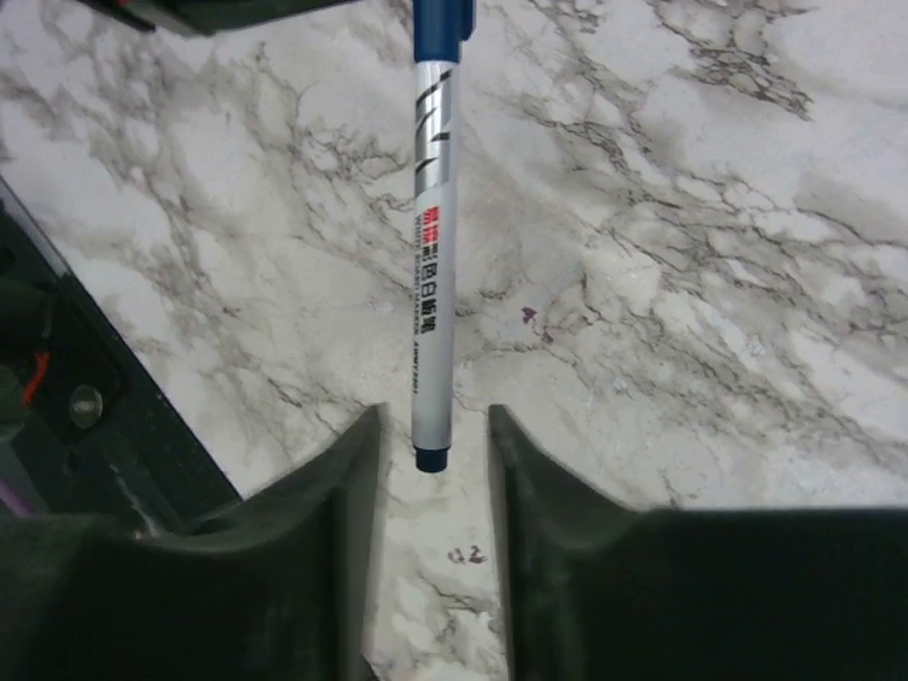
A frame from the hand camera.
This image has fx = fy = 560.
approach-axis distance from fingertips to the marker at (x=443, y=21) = 5cm
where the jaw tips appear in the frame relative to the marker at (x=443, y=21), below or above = below
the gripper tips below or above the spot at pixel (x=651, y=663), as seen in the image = above
